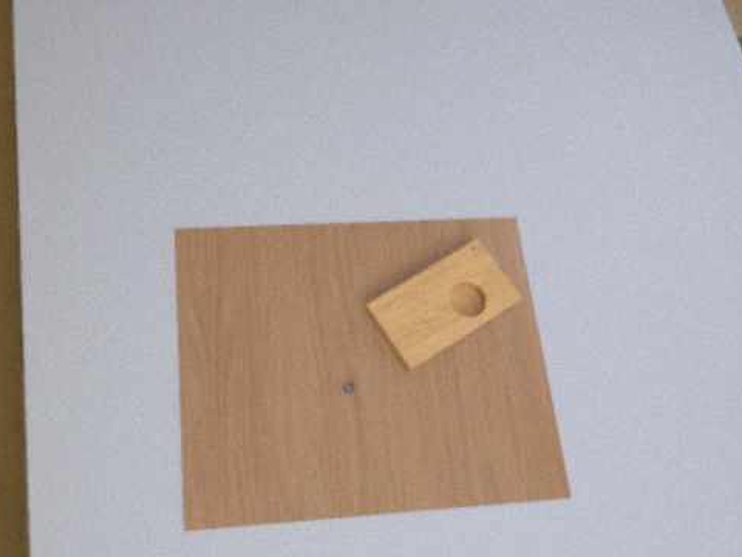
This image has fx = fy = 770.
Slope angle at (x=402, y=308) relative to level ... 0 degrees
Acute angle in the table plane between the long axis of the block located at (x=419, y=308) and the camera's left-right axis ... 34 degrees
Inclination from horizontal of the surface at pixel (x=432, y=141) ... 0 degrees
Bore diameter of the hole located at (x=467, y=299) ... 0.05 m
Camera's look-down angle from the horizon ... 67 degrees
